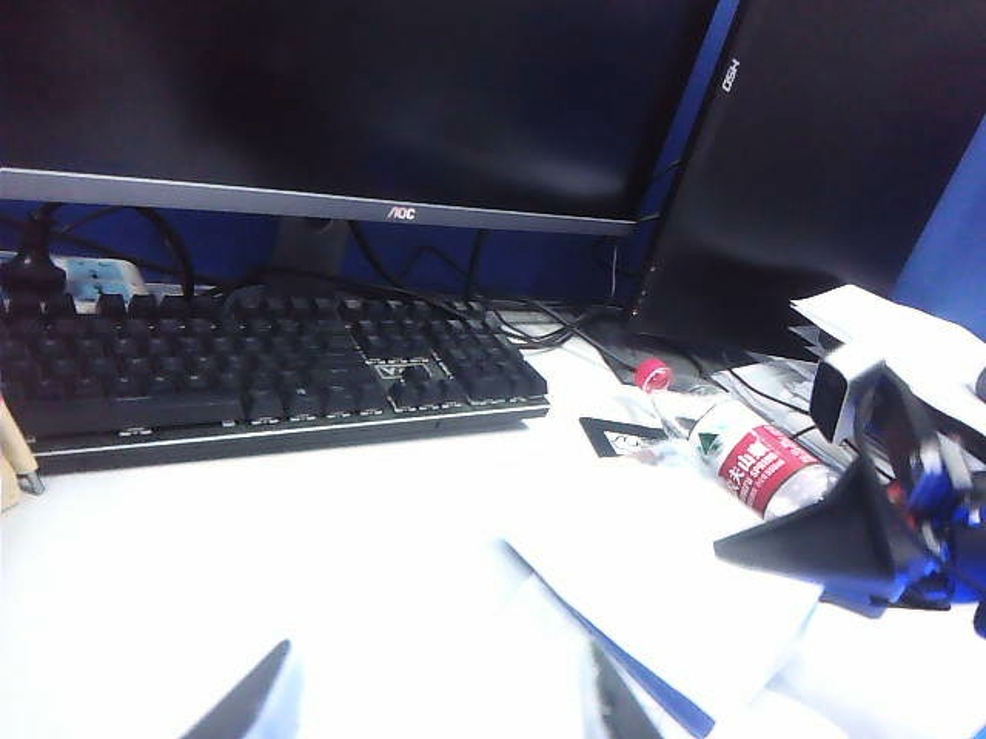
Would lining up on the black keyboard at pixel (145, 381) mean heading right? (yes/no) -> no
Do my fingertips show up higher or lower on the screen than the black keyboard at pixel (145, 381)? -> lower
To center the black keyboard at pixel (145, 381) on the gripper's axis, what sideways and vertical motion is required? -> 8.1 in to the left / 4.9 in down
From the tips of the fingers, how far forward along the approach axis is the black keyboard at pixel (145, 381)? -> 11.5 in
